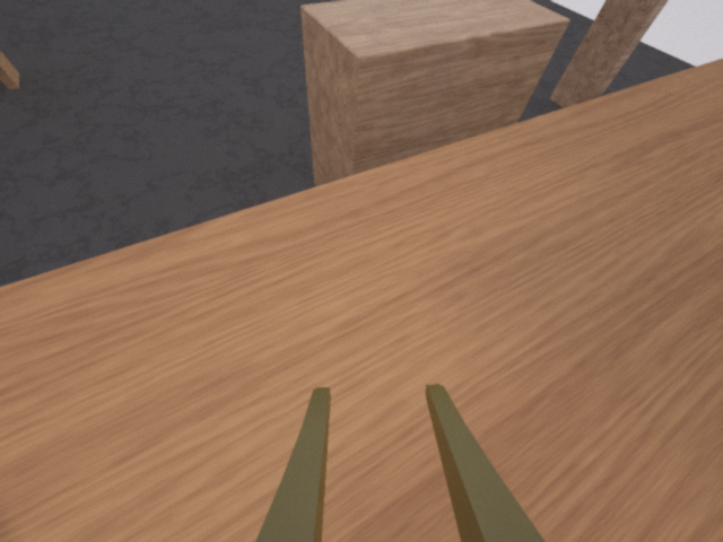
(1) Would the point at (80, 207) be farther from the viewpoint than the point at (715, 366)? Write 1 for yes and 0 for no.
Solution: 1
(2) What's the distance to the point at (638, 352) from the camera position? Roughly is fine.
Solution: Depth: 8 inches.
(3) I'd like to know which is nearer the camera: the point at (57, 482) or the point at (189, 305).
Solution: Going with the point at (57, 482).
(4) Roughly how far is the point at (452, 303) from the point at (84, 264) in the actual scene? Roughly is fine.
Solution: Around 10 inches.
